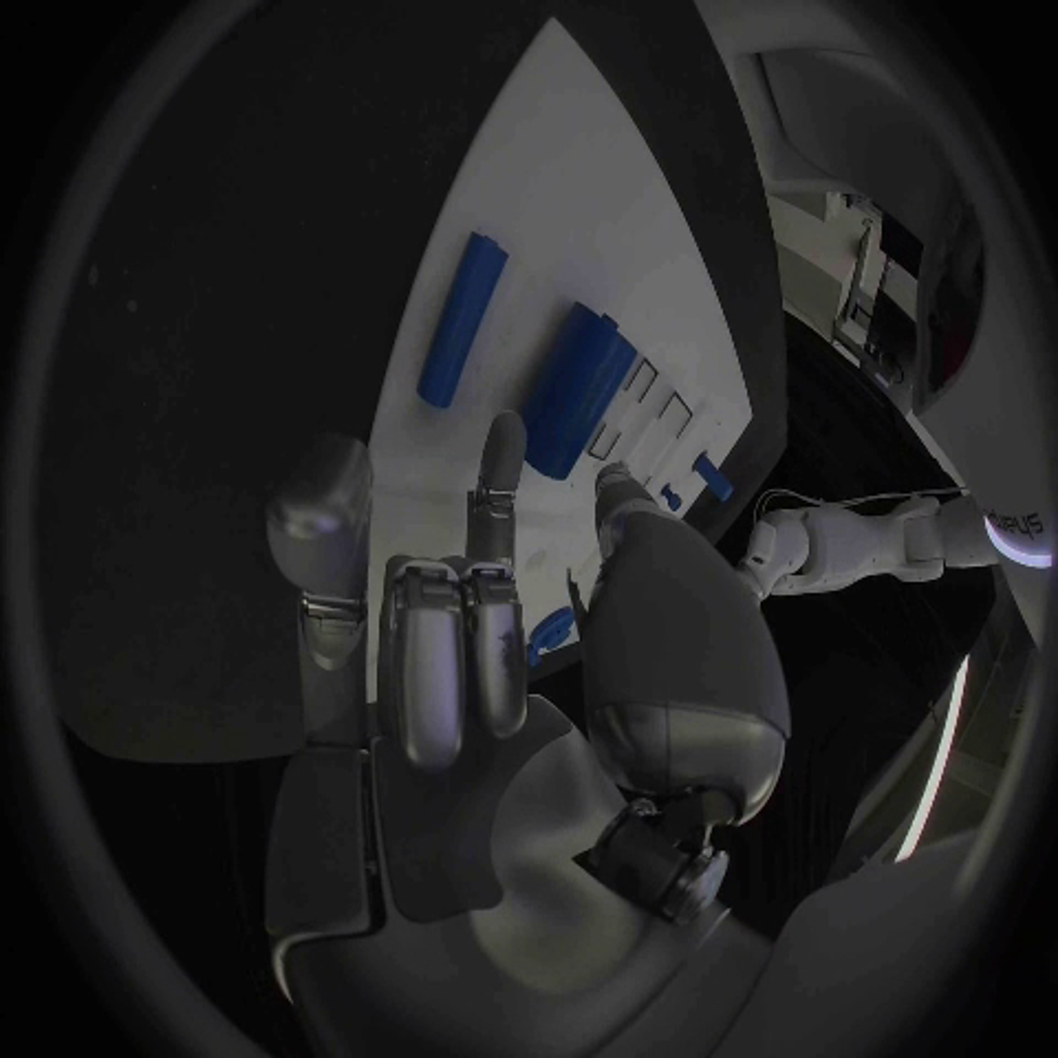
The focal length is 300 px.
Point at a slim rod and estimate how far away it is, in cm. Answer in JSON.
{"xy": [459, 320], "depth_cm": 8.9}
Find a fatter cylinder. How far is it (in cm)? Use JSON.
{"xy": [580, 375], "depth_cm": 11.3}
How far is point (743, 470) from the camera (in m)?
0.429
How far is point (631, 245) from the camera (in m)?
0.113
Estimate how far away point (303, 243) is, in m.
0.062
